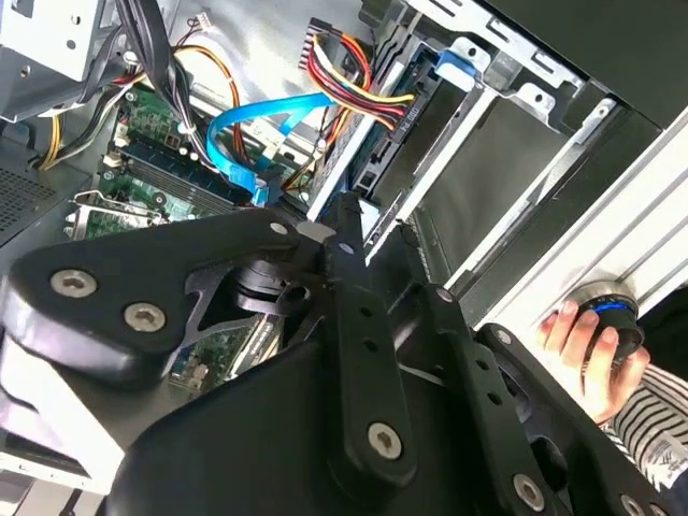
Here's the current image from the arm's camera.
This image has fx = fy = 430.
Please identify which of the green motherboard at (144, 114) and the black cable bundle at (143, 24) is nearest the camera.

black cable bundle

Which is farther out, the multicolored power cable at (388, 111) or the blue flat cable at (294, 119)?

blue flat cable

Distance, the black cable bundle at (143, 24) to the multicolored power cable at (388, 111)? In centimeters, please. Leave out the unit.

12.1

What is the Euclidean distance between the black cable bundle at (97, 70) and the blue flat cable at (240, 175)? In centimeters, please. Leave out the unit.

13.1

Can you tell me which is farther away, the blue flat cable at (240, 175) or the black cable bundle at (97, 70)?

black cable bundle

